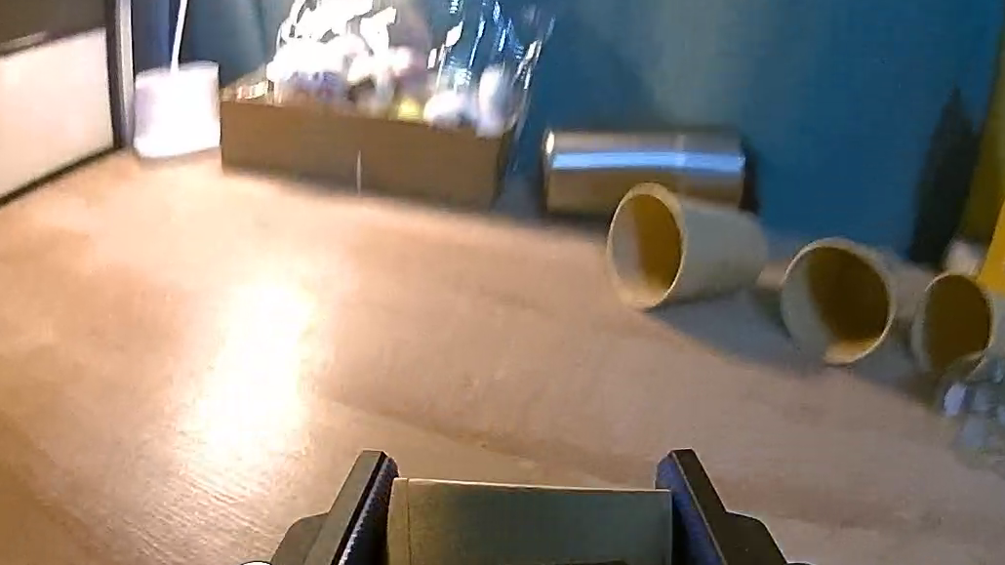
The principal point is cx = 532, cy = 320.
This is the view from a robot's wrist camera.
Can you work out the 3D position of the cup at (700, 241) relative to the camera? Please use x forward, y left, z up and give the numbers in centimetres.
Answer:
(33.2, -9.7, 3.6)
